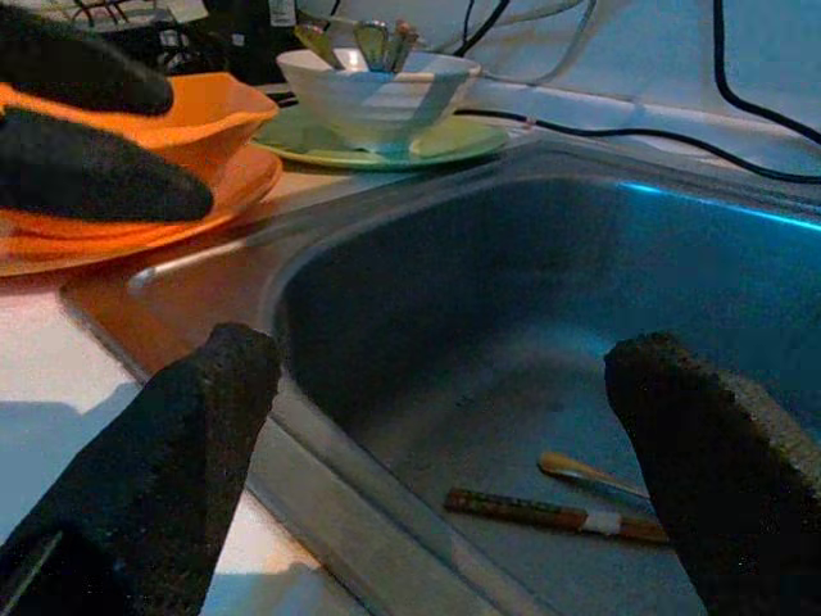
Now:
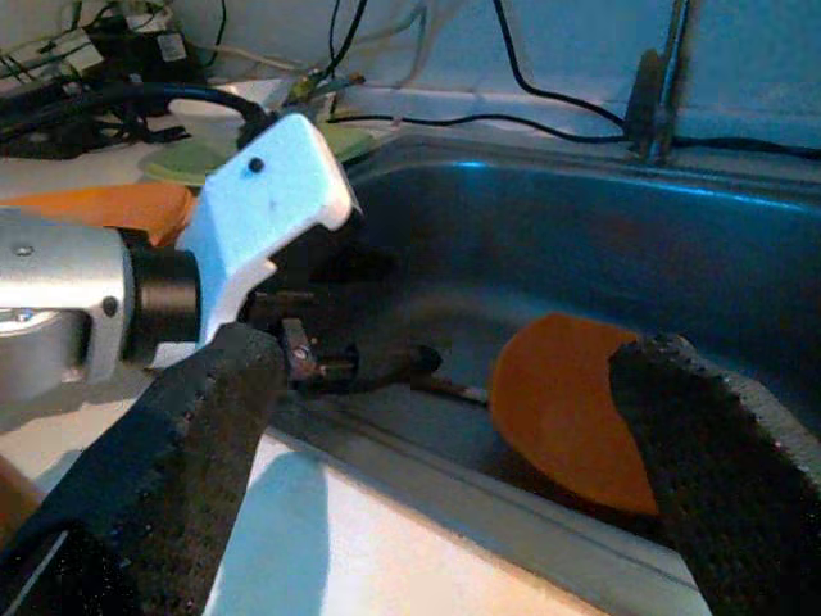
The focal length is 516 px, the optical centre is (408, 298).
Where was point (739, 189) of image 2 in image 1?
out of view
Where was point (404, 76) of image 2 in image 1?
[546, 73]
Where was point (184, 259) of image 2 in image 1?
moved
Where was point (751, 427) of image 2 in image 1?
on the gripper
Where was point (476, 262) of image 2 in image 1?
[607, 308]
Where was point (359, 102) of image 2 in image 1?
[485, 95]
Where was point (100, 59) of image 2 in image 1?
[205, 14]
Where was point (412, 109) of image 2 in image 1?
[549, 112]
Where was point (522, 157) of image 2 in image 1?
[699, 187]
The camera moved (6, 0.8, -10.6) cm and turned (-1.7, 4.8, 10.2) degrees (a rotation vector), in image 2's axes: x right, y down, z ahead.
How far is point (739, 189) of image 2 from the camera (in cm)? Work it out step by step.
In image 1: out of view, so can't triangulate
Depth by eye ≈ 42.6 cm
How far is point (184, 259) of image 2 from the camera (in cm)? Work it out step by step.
In image 1: it moved, so can't triangulate
Depth by eye ≈ 19.1 cm
